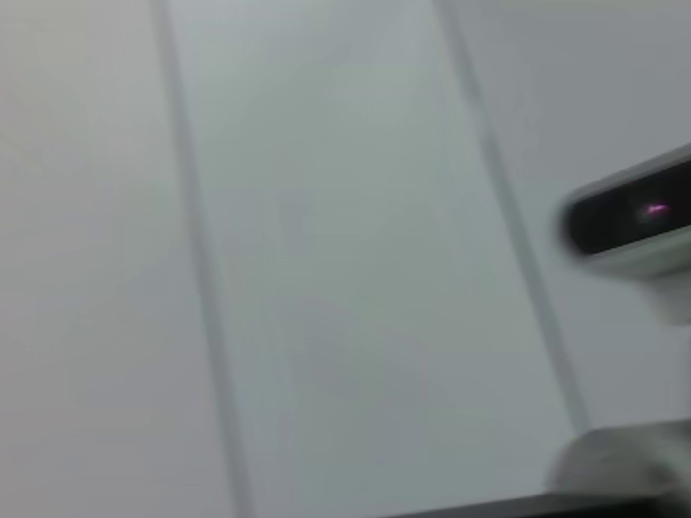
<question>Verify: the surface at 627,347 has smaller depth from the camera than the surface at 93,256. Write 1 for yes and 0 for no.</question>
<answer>0</answer>
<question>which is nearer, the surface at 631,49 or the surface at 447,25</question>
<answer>The surface at 631,49 is closer to the camera.</answer>
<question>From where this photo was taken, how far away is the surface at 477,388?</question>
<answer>About 79 centimeters.</answer>
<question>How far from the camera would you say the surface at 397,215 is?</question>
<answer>Approximately 82 centimeters.</answer>
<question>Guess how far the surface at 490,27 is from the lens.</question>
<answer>101 centimeters.</answer>
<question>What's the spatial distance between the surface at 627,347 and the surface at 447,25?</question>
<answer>Just about 38 centimeters.</answer>
